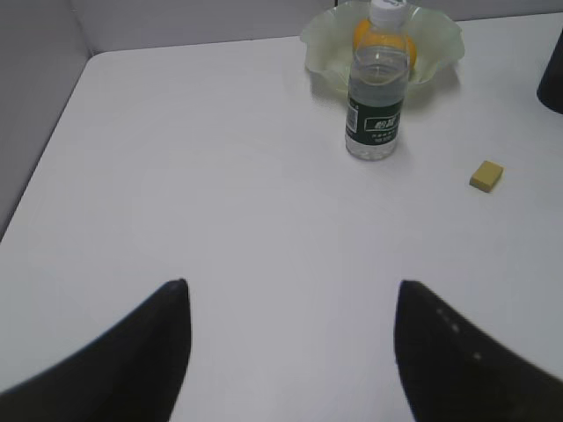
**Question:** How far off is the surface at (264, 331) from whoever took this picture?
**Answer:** 36 centimeters

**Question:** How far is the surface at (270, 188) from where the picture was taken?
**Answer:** 48 centimeters

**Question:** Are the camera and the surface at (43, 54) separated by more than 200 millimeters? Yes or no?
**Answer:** yes

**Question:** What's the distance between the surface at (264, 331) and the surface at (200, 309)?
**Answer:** 6 centimeters

